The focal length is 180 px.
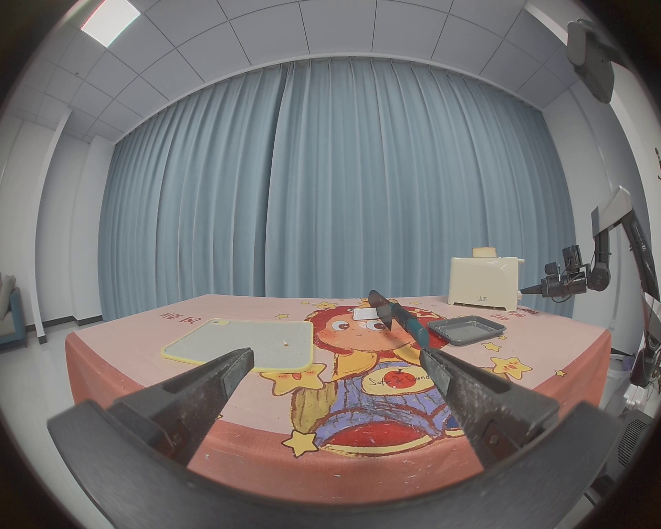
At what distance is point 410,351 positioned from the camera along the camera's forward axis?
10.30 inches

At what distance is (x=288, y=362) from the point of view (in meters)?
0.235

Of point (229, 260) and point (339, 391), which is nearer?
point (339, 391)

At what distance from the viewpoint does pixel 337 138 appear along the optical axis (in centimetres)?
113.7

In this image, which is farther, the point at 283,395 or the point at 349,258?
the point at 349,258

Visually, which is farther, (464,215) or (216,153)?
(216,153)

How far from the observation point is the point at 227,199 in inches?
47.45

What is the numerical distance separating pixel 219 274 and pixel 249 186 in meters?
0.693

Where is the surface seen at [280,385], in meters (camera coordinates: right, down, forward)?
(-0.060, 0.147, 0.187)

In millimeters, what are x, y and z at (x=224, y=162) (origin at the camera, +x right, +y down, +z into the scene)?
(-855, -818, 1199)

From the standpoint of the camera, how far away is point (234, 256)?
1187mm

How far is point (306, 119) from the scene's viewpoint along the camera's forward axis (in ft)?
3.732

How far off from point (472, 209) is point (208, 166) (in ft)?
6.965

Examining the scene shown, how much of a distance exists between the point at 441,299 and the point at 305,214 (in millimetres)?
936

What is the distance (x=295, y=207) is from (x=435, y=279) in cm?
106.4

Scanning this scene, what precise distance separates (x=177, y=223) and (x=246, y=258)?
2.698ft

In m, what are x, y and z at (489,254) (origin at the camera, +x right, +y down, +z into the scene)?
(0.505, -0.030, 0.453)

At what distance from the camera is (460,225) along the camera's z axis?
42.62 inches

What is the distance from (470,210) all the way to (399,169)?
608 mm

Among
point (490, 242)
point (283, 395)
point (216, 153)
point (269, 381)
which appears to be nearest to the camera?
point (283, 395)

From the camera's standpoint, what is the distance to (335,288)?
3.763ft

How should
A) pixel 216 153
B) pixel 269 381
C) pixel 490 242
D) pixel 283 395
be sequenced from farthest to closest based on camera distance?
1. pixel 216 153
2. pixel 490 242
3. pixel 269 381
4. pixel 283 395

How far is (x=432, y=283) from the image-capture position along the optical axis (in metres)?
1.117
